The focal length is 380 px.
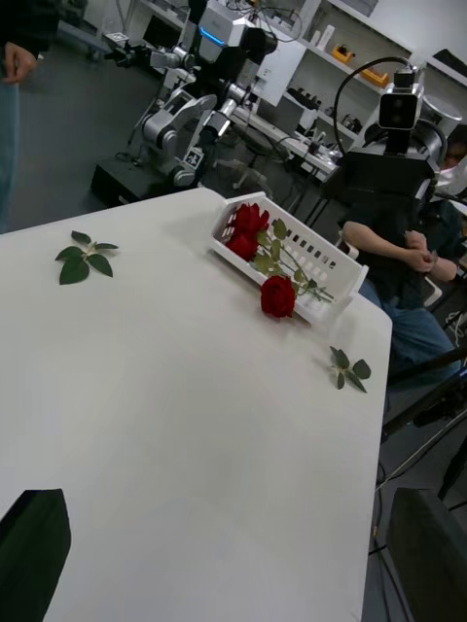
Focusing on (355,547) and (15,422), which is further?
(355,547)

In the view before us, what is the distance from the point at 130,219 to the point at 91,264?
229 millimetres

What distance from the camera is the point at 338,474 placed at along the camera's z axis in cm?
58.5

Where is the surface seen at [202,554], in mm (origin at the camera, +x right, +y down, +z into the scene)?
(-31, 262, 407)

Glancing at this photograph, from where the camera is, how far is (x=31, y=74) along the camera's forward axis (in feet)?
11.62

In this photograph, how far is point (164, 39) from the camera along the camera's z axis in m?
5.66

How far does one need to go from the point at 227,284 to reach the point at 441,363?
1.06 metres

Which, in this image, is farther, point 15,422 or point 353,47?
point 353,47

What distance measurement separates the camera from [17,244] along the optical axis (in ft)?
2.06

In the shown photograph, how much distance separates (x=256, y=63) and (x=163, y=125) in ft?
2.00

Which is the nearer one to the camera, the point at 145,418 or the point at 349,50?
the point at 145,418

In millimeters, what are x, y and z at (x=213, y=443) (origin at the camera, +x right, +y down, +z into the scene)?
(-24, 181, 519)

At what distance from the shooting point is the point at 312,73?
17.296ft

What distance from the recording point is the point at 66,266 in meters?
0.64

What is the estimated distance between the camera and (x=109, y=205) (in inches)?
95.43

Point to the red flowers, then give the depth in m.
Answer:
[248,222], 0.906 m

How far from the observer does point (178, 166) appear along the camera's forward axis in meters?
2.39

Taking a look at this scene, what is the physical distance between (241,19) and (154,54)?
49.2 centimetres
